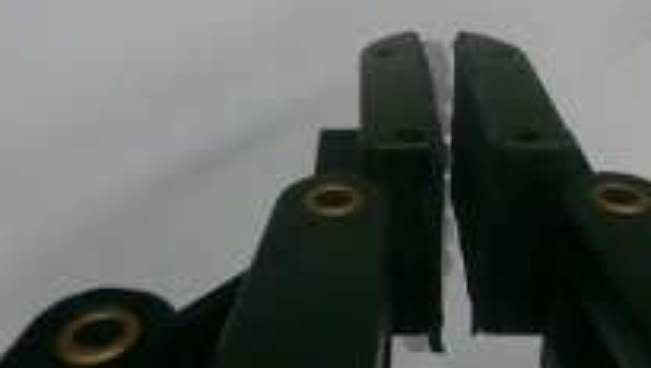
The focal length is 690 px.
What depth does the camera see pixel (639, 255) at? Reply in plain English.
Judging by eye, pixel (639, 255) is 6.5 centimeters from the camera.
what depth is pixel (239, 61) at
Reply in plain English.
Relative to the camera, pixel (239, 61) sits at a depth of 20.4 centimeters.
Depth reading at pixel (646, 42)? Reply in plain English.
Pixel (646, 42) lies at roughly 20.3 centimeters from the camera.
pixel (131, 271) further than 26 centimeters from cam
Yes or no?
no
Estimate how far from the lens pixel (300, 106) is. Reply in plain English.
Pixel (300, 106) has a depth from the camera of 20.1 centimeters.
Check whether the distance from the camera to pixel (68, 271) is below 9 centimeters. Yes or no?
no
